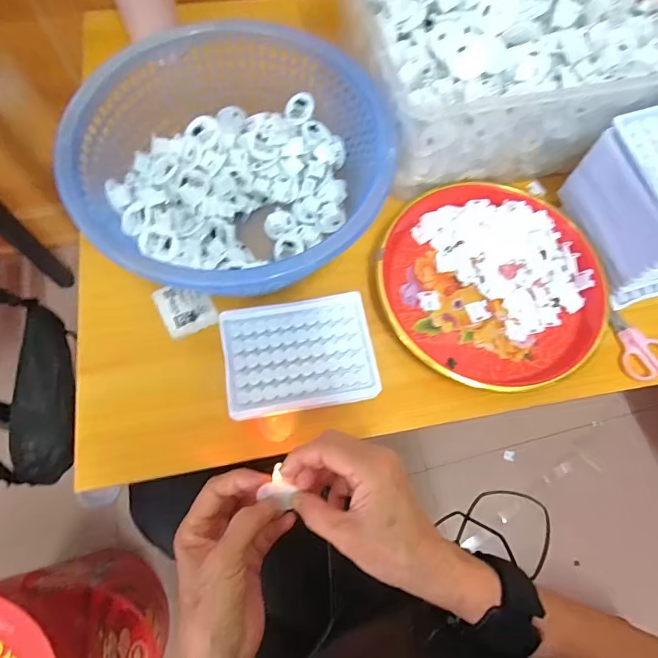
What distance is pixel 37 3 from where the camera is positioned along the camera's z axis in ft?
1.850

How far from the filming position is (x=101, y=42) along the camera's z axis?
558mm

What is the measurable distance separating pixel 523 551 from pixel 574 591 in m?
0.111

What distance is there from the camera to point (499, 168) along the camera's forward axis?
451 millimetres

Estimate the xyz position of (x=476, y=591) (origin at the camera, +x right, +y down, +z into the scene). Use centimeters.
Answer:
(9.2, 16.4, 26.9)

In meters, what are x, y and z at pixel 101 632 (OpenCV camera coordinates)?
(-0.285, 0.380, 0.536)

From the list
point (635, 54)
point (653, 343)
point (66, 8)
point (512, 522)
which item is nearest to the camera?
point (635, 54)

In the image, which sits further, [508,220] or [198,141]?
[508,220]

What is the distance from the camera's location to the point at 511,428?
87.5cm

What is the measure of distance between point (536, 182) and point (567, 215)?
5.9 centimetres

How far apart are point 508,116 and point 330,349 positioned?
0.841 feet

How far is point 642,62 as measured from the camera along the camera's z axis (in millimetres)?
372

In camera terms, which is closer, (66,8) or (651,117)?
(651,117)

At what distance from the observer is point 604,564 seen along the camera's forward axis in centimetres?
81.8

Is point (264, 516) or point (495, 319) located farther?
point (495, 319)

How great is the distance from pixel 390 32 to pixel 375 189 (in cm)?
14.9

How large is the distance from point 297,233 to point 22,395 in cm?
50.5

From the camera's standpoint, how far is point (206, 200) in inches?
16.22

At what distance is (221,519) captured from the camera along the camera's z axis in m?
0.313

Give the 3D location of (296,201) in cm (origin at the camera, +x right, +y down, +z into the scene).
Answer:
(-3.4, -13.5, 45.5)

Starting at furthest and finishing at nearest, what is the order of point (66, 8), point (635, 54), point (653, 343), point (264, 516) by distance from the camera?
point (66, 8) > point (653, 343) > point (635, 54) > point (264, 516)

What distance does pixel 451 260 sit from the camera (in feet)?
1.455

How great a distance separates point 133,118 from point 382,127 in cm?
24.4
